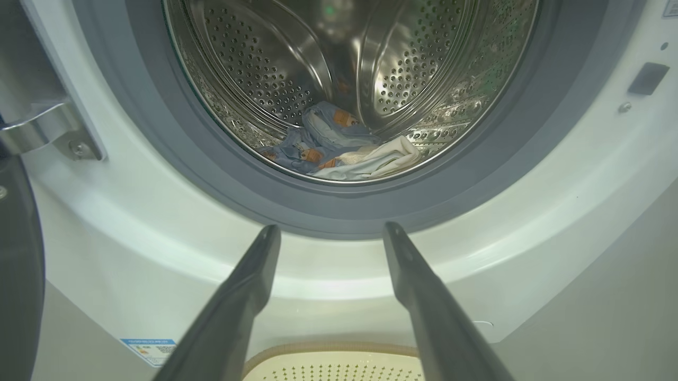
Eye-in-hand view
Prompt: is the spot at (538, 279) nearer to camera compared to the spot at (455, 54)
Return a boolean.
Response: true

Prompt: is the drum at (423, 63) nearer to camera compared to the spot at (317, 179)
Return a boolean.
Response: false

Prompt: is the spot at (360, 56) nearer to camera compared to the spot at (199, 229)
Return a boolean.
Response: false

Prompt: is the spot at (125, 151) nearer to camera compared to the spot at (344, 264)
Return a boolean.
Response: true

Prompt: What distance is there between the spot at (360, 56) and the drum at (423, 63)? Measure in inches.
Response: 4.5 in

